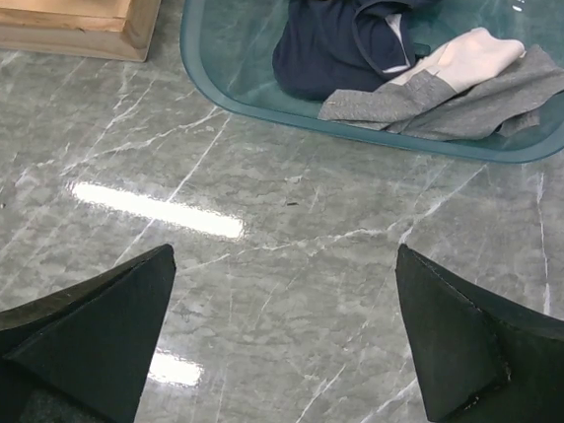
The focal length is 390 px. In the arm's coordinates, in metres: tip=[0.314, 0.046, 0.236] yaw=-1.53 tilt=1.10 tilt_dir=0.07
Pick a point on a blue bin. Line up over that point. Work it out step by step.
Blue bin: pixel (235, 13)
Spot straight below the gripper: (306, 279)
Error right in the picture ≈ -0.080 m
Error up in the picture ≈ 0.297 m
Picture right, in the arm's axes = (cos(yaw), sin(yaw)) = (cos(-1.53), sin(-1.53)) = (0.041, -0.999)
Picture up, in the arm's axes = (-sin(yaw), cos(yaw)) = (0.999, 0.041)
Move = error right × picture right + error up × picture up = -0.080 × (0.041, -0.999) + 0.297 × (0.999, 0.041) = (0.293, 0.092) m
New position = tip + move = (0.314, 0.046) + (0.293, 0.092) = (0.607, 0.138) m
Length of the move = √(0.293² + 0.092²) = 0.307 m
Already lined up (within 0.02 m)? 0.307 ≥ 0.02, so no
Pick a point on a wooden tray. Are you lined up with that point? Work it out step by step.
Wooden tray: pixel (99, 25)
Spot straight below the gripper: (306, 279)
Error right in the picture ≈ -0.201 m
Error up in the picture ≈ 0.243 m
Picture right, in the arm's axes = (cos(yaw), sin(yaw)) = (cos(-1.53), sin(-1.53)) = (0.041, -0.999)
Picture up, in the arm's axes = (-sin(yaw), cos(yaw)) = (0.999, 0.041)
Move = error right × picture right + error up × picture up = -0.201 × (0.041, -0.999) + 0.243 × (0.999, 0.041) = (0.235, 0.211) m
New position = tip + move = (0.314, 0.046) + (0.235, 0.211) = (0.549, 0.257) m
Length of the move = √(0.235² + 0.211²) = 0.316 m
Lined up (within 0.02 m)? 0.316 ≥ 0.02, so no
